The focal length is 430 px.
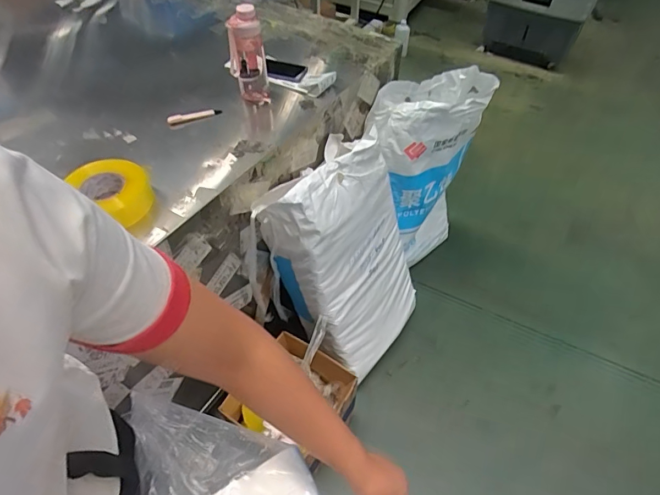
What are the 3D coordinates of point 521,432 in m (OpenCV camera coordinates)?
(0.653, 0.626, 1.445)

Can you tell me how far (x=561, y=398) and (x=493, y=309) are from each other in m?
0.382

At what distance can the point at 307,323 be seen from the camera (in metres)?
1.344

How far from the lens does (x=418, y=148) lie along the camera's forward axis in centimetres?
134.3

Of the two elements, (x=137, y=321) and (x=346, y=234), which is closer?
(x=137, y=321)

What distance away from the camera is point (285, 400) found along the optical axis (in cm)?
45.5

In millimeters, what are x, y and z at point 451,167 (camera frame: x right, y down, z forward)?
(429, -281, 1500)

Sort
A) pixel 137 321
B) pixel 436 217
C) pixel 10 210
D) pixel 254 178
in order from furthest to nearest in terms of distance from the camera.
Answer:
pixel 436 217, pixel 254 178, pixel 137 321, pixel 10 210

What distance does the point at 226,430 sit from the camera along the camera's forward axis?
2.059 ft

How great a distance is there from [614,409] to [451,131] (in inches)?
43.69

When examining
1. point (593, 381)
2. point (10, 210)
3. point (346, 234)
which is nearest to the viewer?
point (10, 210)

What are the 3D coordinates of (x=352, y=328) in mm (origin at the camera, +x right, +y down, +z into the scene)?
(73, 250, 1326)

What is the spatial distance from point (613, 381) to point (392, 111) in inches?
48.73

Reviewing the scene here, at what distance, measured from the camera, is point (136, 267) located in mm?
308

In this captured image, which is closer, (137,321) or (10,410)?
(10,410)

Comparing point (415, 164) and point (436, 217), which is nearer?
point (415, 164)

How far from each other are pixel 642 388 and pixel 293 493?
4.823ft

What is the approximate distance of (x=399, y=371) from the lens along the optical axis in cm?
153.5

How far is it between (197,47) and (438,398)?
58.86 inches

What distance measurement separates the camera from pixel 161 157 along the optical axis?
3.403 ft

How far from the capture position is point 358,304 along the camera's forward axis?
131.6 centimetres

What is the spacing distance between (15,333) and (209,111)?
0.986 m

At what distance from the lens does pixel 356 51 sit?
1336 mm
